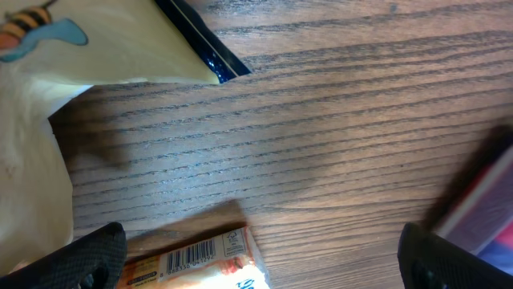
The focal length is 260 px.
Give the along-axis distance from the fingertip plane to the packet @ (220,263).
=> 0.6 in or so.
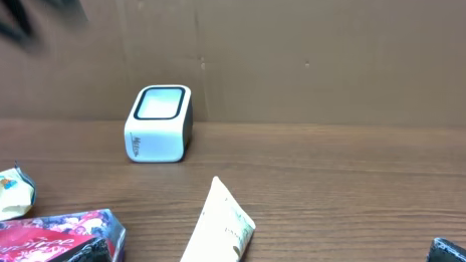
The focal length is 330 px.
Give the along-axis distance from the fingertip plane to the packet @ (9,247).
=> 5.3 in or so.
